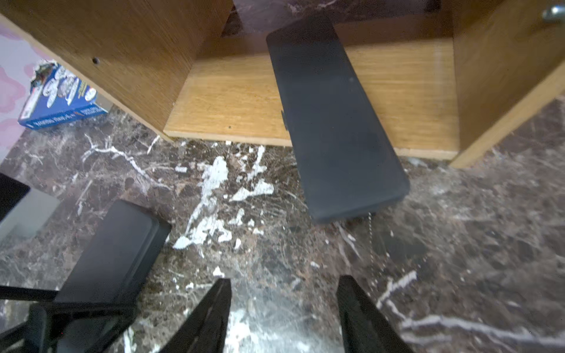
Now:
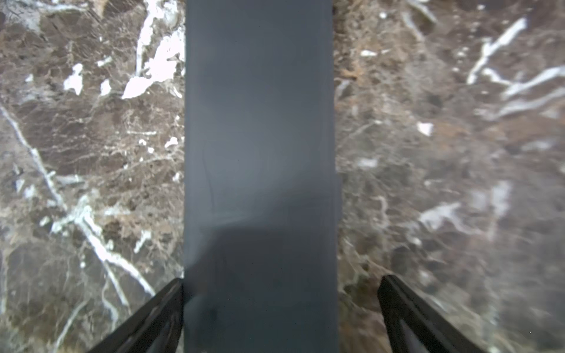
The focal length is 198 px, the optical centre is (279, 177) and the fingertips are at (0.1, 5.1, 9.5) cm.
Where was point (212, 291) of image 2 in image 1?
out of view
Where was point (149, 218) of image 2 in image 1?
[161, 336]
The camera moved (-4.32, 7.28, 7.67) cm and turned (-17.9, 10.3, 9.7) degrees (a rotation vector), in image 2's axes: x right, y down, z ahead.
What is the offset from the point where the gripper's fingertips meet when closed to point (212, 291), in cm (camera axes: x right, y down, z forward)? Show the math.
In image 1: out of view, so can't triangulate
Estimated depth ≈ 10.0 cm
Right of the camera ≈ -3.4 cm
Down from the camera ≈ 5.4 cm
Offset = (right, down, depth) - fingertips = (-3.4, 5.4, 10.0) - (0.1, 5.1, 9.5) = (-3.5, 0.3, 0.5) cm
Between the fingers? maybe
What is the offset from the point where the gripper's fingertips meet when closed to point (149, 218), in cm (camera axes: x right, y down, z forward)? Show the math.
In image 1: (161, 336)
Lens distortion: small, but non-square pixels can throw off triangulation
Estimated depth ≈ 12.0 cm
Right of the camera ≈ -7.9 cm
Down from the camera ≈ 2.3 cm
Offset = (right, down, depth) - fingertips = (-7.9, 2.3, 12.0) - (0.1, 5.1, 9.5) = (-8.0, -2.8, 2.5) cm
Between the fingers? no
